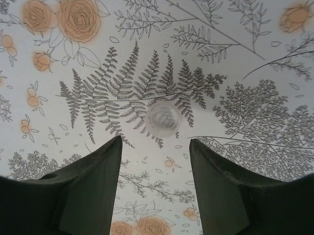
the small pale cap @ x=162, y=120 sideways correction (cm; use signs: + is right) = +0.6
